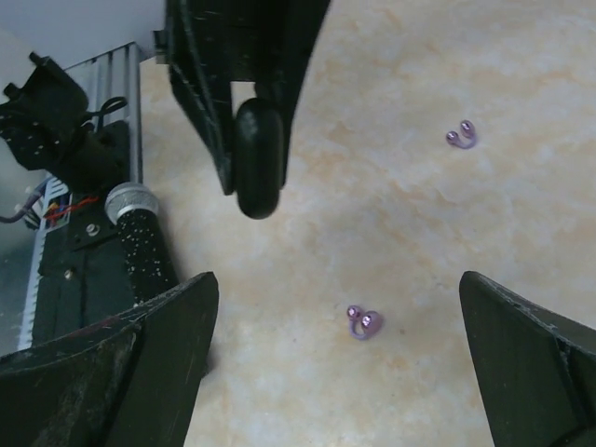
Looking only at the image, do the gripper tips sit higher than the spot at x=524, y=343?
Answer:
Yes.
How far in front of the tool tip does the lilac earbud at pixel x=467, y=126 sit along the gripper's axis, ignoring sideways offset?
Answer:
Around 0.262 m.
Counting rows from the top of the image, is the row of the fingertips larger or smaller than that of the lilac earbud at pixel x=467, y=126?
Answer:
Larger.
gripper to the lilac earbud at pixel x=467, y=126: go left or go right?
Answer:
Right.
